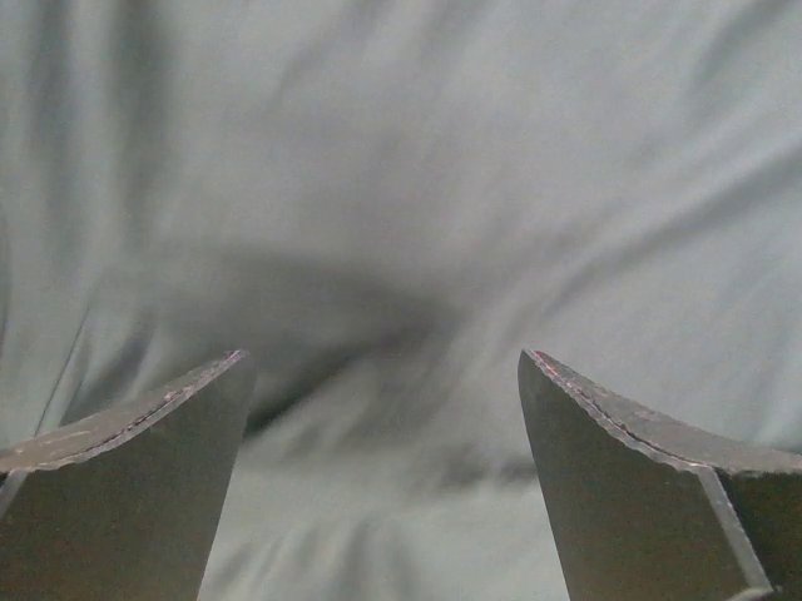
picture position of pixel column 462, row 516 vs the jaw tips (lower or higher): lower
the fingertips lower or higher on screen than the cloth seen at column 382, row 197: lower
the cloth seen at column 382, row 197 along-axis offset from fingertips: 56 mm
